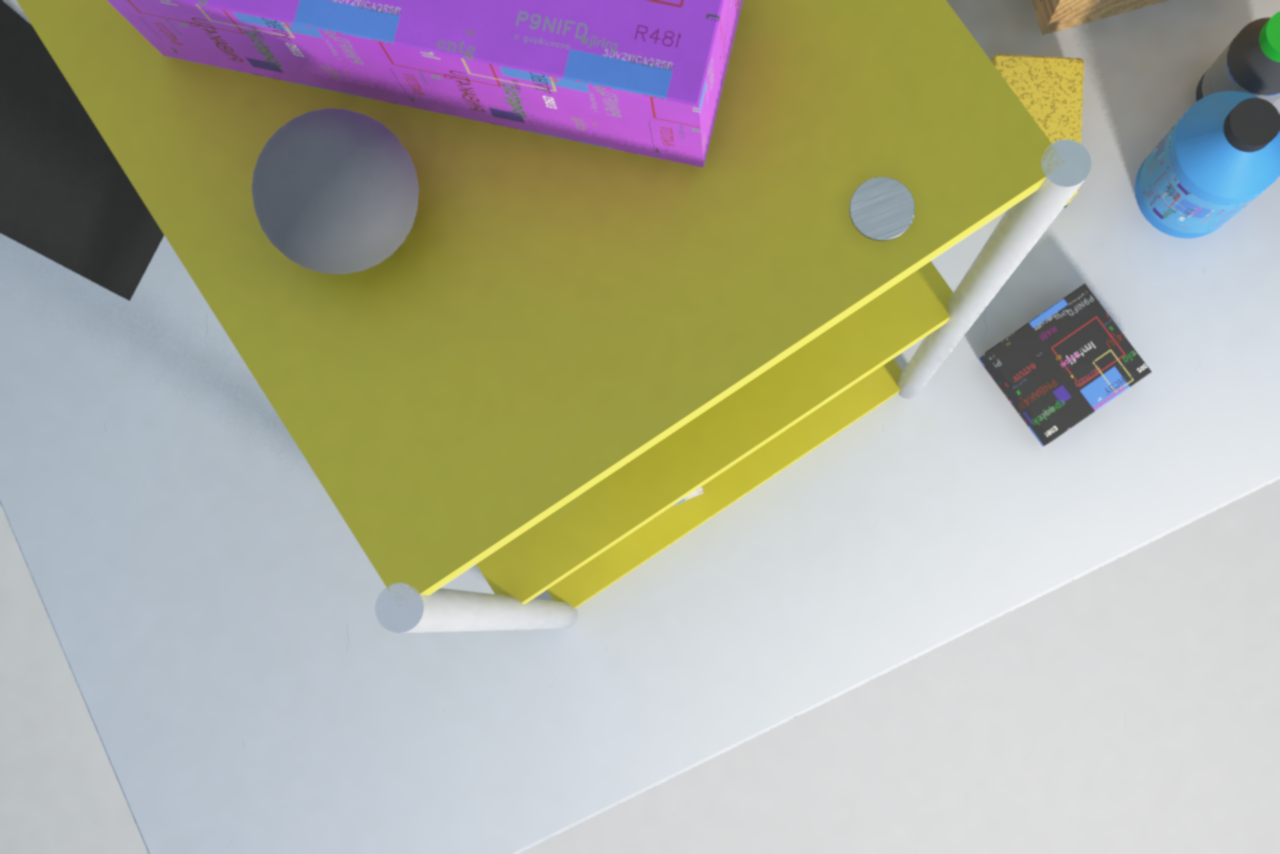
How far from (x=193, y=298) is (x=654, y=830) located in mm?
1051

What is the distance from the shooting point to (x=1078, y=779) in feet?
6.162

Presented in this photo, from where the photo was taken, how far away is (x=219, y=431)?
109.0cm

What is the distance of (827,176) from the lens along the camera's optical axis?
552mm

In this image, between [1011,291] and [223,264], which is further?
[1011,291]

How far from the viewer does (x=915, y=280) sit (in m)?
0.800

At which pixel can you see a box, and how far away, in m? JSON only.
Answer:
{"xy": [1064, 365], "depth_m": 1.027}

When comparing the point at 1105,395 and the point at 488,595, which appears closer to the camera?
the point at 488,595

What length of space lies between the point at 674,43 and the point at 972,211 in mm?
129

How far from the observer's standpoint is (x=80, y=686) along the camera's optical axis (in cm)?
107.3

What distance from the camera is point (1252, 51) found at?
3.211 ft

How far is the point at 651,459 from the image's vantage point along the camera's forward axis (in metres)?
0.797

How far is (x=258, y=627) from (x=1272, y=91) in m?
0.766

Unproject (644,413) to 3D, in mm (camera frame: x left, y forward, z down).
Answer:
(-2, 545, -5)

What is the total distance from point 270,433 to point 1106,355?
0.578 m

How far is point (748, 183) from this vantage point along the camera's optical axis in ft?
1.815

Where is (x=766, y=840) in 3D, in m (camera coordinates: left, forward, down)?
(-0.156, 1.893, 0.509)

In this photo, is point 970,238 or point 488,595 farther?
point 970,238

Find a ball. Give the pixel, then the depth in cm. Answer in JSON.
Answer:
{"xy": [335, 191], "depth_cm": 50.6}
